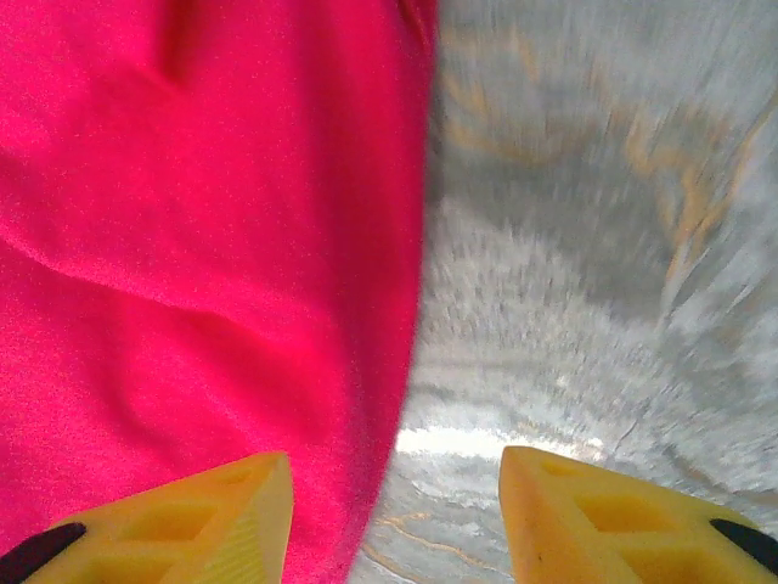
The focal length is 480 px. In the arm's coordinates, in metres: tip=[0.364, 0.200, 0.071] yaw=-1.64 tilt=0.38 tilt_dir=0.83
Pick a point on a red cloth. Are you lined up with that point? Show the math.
Red cloth: pixel (212, 163)
Where the gripper would land: (444, 378)
Gap right in the picture ~ -0.068 m
Gap up in the picture ~ 0.063 m
Picture right, in the arm's axes = (cos(yaw), sin(yaw)) = (cos(-1.64), sin(-1.64)) = (-0.069, -0.998)
Picture up, in the arm's axes = (-sin(yaw), cos(yaw)) = (0.998, -0.069)
Move = gap right * picture right + gap up * picture up = -0.068 * (-0.069, -0.998) + 0.063 * (0.998, -0.069) = (0.068, 0.064) m
Target = tip + move = (0.364, 0.200) + (0.068, 0.064) = (0.432, 0.264) m
Distance to move = sqrt(0.068**2 + 0.064**2) = 0.093 m
Lined up (within 0.02 m)? 0.093 >= 0.02, so no
